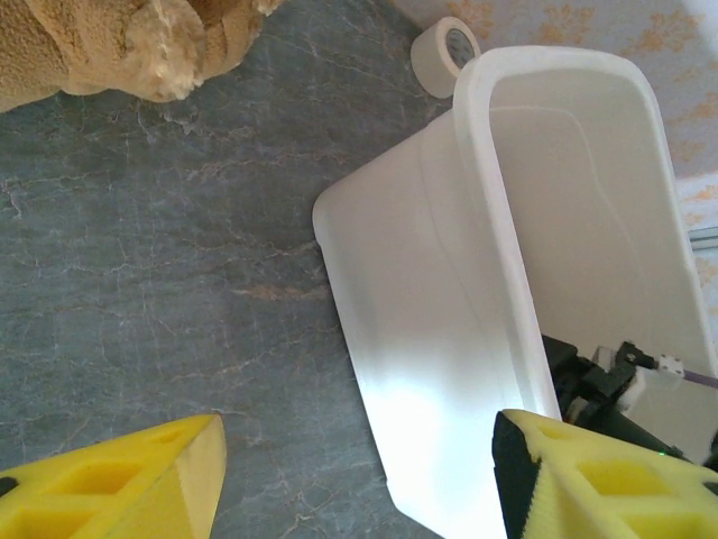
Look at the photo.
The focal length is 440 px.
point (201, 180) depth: 29.7 cm
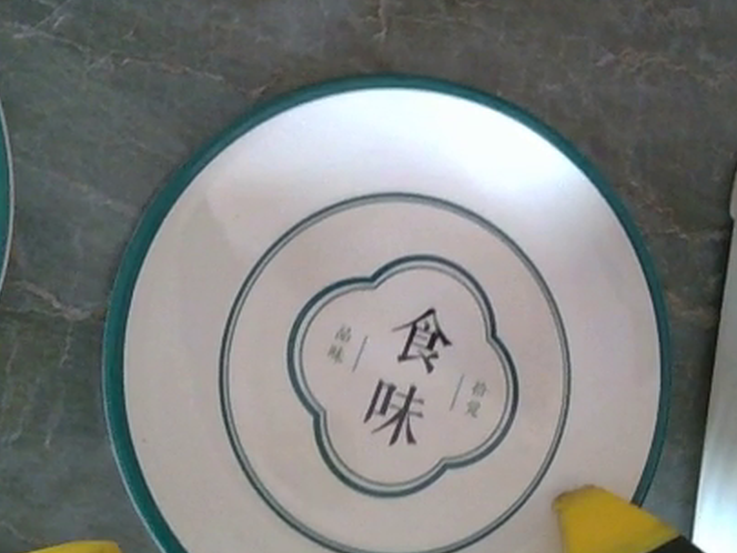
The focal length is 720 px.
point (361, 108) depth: 22.5 cm
